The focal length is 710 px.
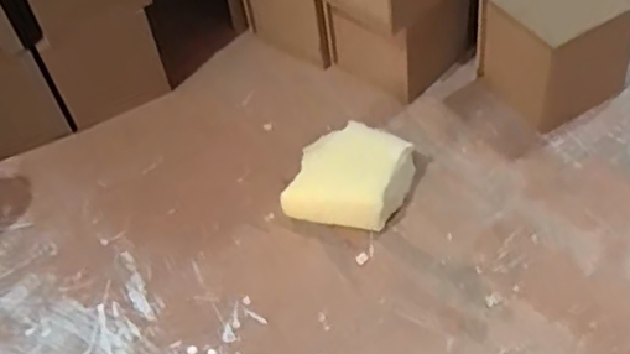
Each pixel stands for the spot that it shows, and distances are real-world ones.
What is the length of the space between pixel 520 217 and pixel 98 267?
392 mm

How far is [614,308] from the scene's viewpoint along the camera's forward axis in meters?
0.569

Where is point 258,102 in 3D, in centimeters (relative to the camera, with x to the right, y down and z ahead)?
(-5.9, -7.9, 78.7)

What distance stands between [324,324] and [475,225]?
16.7 cm

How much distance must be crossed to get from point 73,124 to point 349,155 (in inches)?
12.60

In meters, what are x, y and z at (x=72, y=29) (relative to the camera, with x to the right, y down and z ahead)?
(-0.228, -0.138, 0.712)

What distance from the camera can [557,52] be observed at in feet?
2.121

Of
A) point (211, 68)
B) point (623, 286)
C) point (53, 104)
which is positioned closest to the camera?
point (623, 286)

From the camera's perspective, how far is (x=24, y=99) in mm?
738

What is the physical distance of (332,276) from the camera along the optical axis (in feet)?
2.045

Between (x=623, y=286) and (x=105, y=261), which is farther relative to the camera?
(x=105, y=261)

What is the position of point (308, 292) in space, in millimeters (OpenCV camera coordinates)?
(-4, 102, 615)

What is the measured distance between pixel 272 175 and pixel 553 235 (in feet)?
0.905

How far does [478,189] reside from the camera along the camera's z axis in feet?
2.197

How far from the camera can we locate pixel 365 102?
2.495ft

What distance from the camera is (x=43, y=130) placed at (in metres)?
0.778

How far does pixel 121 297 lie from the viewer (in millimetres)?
638

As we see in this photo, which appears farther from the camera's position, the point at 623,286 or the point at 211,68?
the point at 211,68

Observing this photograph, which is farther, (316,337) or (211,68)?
(211,68)

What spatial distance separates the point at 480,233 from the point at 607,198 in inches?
4.89

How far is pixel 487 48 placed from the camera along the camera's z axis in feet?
2.456

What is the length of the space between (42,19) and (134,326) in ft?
0.980

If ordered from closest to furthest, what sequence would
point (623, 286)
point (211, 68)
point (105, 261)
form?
point (623, 286)
point (105, 261)
point (211, 68)
